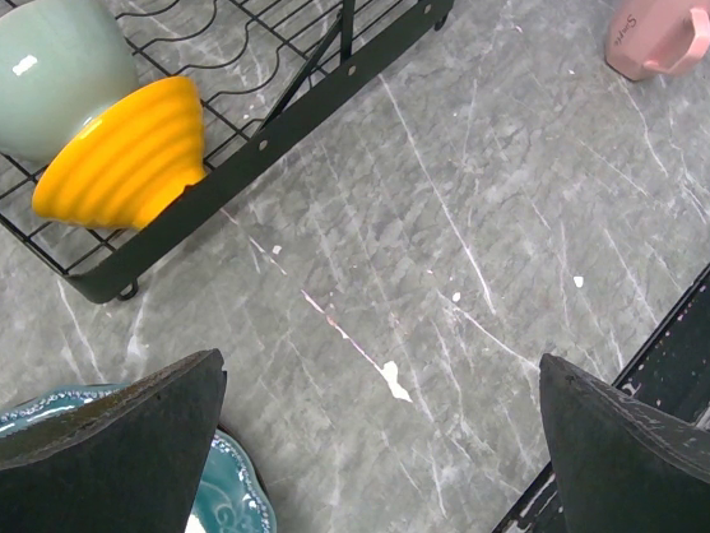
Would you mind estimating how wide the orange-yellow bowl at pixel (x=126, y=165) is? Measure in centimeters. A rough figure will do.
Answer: 6 centimeters
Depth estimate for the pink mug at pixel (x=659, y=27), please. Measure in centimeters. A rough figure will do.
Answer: 47 centimeters
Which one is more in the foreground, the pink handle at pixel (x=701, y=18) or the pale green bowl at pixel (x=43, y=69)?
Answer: the pale green bowl
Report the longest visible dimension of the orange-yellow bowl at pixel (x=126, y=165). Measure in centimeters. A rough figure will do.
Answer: 11 centimeters
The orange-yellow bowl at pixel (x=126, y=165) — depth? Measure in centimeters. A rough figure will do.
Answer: 31 centimeters
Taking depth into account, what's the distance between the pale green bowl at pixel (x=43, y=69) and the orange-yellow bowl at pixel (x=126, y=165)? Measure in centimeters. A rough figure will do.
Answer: 7 centimeters
